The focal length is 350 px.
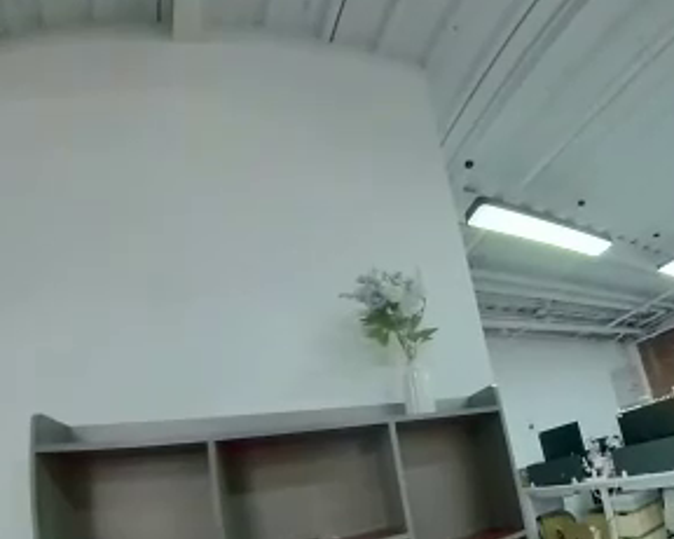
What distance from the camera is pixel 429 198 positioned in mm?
1199

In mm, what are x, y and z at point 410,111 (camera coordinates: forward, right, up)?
(1483, 263, 659)

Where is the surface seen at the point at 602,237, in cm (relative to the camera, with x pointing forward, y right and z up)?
(213.2, 184.2, 35.1)

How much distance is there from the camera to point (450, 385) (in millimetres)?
821

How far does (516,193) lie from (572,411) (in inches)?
122.39

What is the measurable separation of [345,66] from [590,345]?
498.0cm

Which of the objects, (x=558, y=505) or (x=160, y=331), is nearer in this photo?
(x=160, y=331)

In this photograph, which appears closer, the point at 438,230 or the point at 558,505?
the point at 438,230

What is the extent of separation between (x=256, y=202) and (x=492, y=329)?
389.2cm

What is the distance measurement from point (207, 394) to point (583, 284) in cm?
410.4

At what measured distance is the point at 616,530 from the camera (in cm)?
181.8

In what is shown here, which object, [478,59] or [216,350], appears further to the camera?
[478,59]

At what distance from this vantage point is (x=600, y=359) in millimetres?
4156

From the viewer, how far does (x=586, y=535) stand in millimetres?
1960

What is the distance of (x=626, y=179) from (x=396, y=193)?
2337mm

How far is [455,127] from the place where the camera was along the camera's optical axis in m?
2.149

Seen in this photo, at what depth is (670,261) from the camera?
2521mm

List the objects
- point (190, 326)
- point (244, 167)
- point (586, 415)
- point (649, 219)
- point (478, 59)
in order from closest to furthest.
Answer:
point (190, 326) → point (244, 167) → point (478, 59) → point (649, 219) → point (586, 415)

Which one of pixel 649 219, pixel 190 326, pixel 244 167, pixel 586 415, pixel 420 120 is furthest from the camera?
pixel 586 415

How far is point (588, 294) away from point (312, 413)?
4.007m

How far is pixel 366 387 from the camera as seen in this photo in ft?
2.601

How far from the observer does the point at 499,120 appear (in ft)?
6.845

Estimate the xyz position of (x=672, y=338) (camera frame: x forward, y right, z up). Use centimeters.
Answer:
(364.4, 489.9, -71.8)
